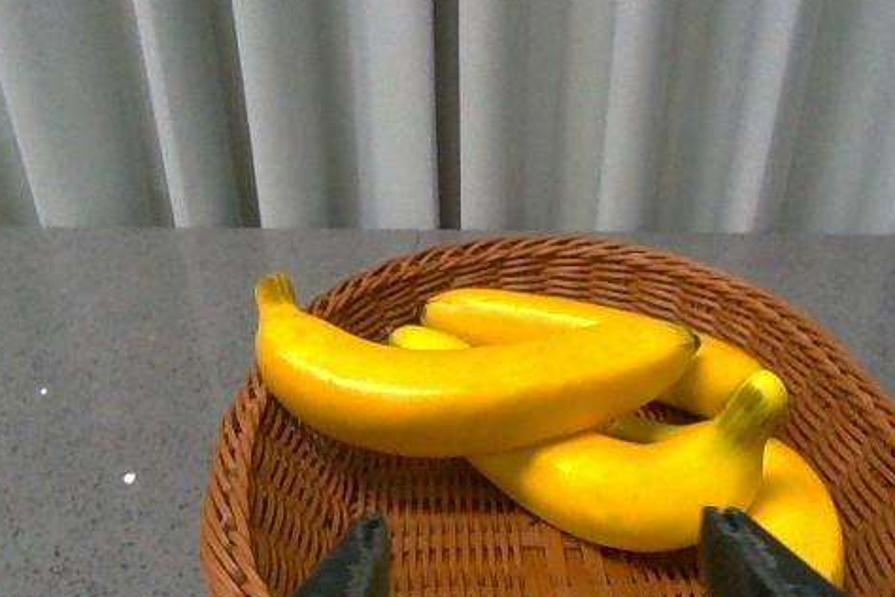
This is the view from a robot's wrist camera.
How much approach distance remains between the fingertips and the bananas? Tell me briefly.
16.7 centimetres.
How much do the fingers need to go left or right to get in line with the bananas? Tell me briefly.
Maybe 0.5 centimetres left.
